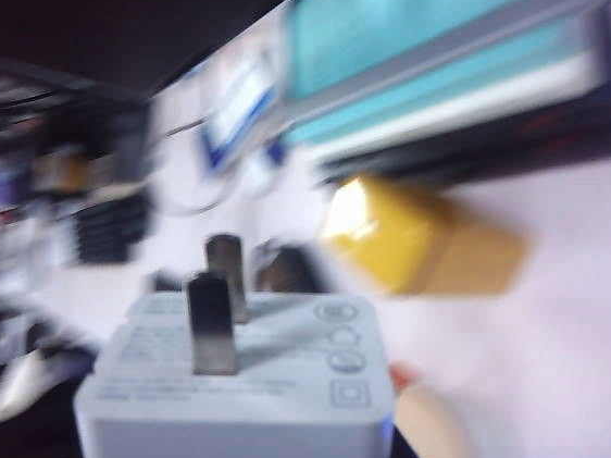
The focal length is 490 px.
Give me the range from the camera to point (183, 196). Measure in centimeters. About 87.9 cm.
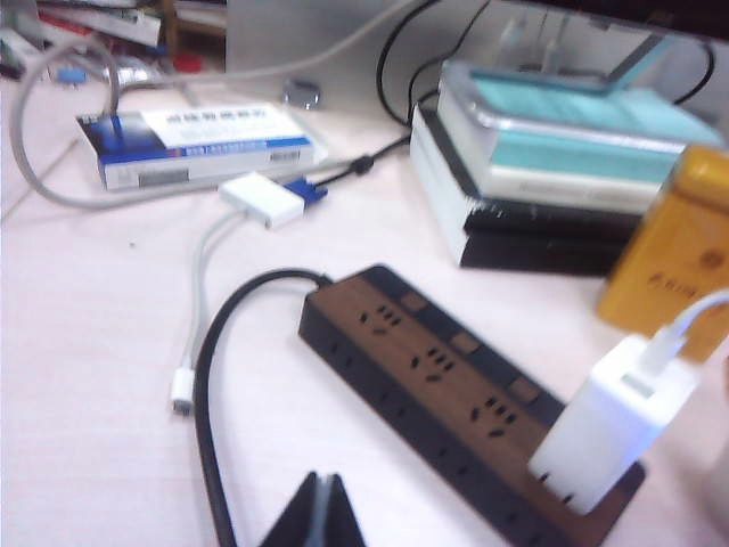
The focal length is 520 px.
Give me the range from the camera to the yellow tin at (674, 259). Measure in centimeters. About 35.2 cm.
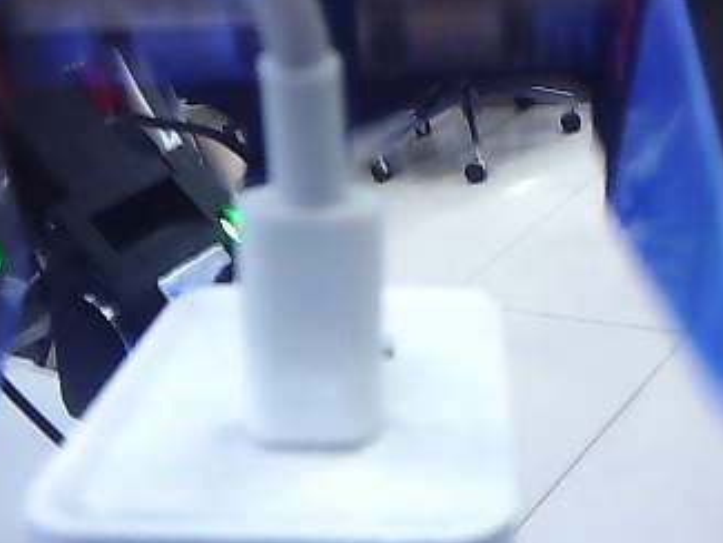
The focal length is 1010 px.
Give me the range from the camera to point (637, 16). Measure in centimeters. About 13.4 cm.
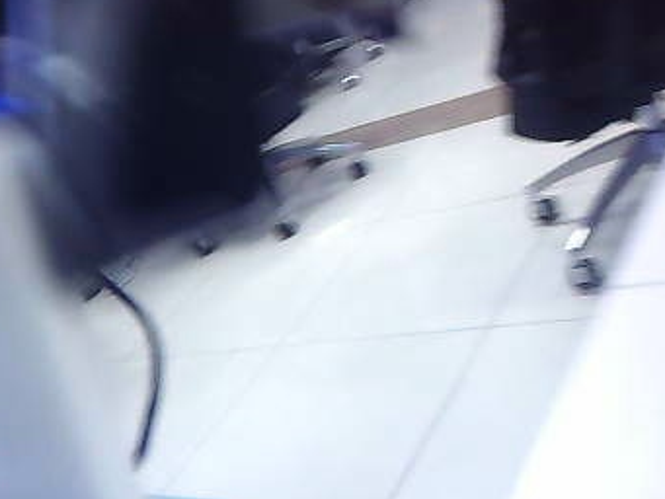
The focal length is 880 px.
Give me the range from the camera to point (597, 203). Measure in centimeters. About 197.3 cm.
